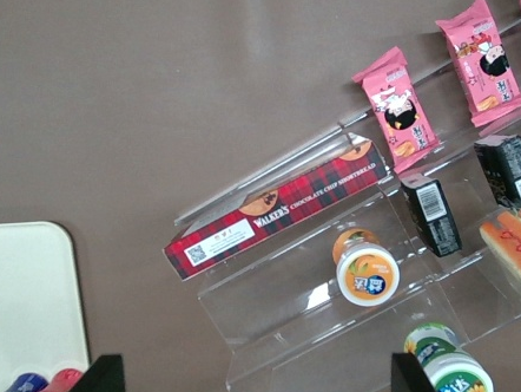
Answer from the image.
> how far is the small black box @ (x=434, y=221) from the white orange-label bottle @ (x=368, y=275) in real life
around 3.3 inches
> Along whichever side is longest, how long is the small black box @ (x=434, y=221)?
around 3.2 inches
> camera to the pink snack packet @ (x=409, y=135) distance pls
around 19.3 inches
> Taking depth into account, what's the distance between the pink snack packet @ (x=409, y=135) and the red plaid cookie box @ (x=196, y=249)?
around 10.1 inches
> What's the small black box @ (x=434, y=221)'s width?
around 1.3 inches
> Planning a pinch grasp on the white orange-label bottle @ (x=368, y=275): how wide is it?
around 2.1 inches
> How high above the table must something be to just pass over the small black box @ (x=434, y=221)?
around 5.7 inches
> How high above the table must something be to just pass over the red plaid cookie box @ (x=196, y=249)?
around 4.4 inches
